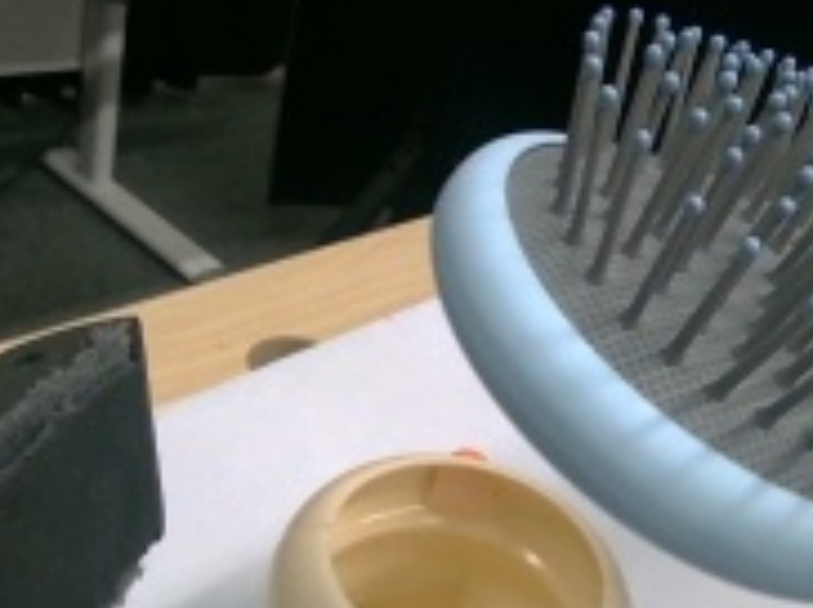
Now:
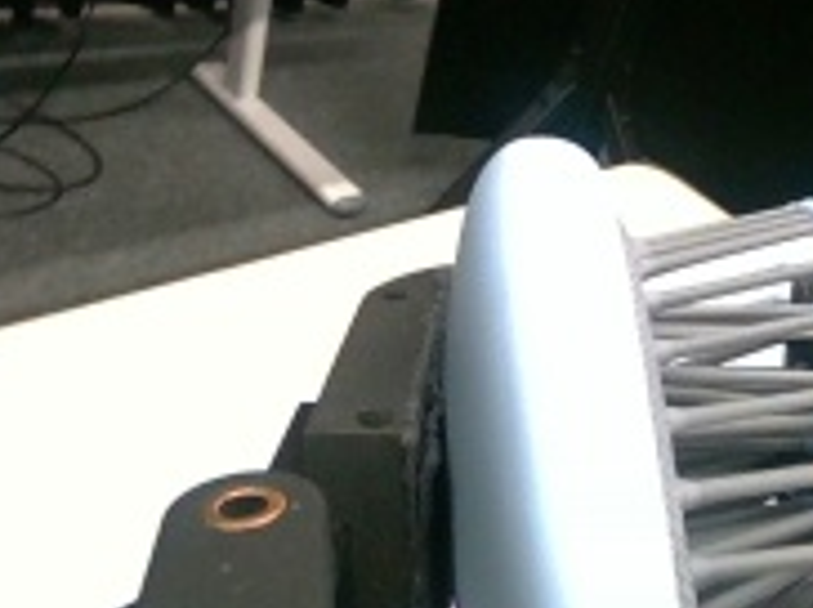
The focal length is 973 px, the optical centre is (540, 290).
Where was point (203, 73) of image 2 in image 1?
[54, 160]
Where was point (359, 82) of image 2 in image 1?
[213, 160]
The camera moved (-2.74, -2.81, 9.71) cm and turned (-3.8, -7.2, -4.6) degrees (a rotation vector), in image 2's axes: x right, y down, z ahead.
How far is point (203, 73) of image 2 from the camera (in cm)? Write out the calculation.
Match in image 1: (54, 160)
Lens distortion: small
Without the rotation = (54, 160) rotated by (3.8, 7.2, 4.6) degrees = (207, 70)
Disparity in x = 207 − 203 = 4 px, too small to triangulate
Depth ≈ 181.7 cm
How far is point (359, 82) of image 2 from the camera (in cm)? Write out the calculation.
Match in image 1: (213, 160)
Lens distortion: small
Without the rotation = (213, 160) rotated by (3.8, 7.2, 4.6) degrees = (355, 78)
Disparity in x = 355 − 359 = -4 px, too small to triangulate
Depth ≈ 202.2 cm
